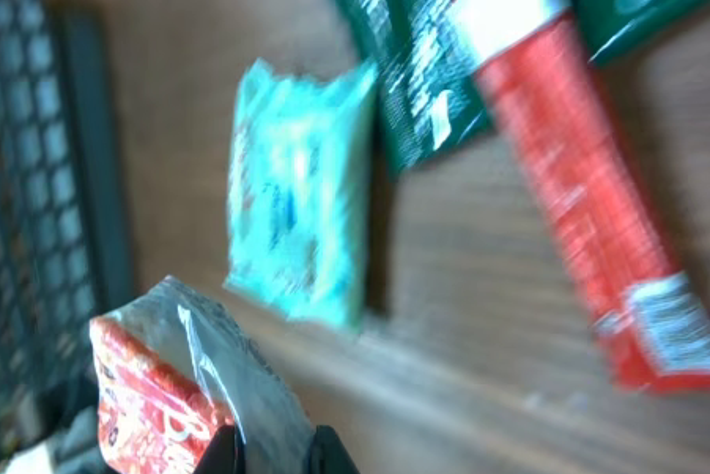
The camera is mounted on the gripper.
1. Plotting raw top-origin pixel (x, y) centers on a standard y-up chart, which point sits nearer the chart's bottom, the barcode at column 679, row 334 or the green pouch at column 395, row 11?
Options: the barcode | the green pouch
the green pouch
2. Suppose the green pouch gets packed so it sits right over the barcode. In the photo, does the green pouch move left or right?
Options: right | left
right
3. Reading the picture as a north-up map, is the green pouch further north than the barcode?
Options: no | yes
yes
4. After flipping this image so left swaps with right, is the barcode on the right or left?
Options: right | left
left
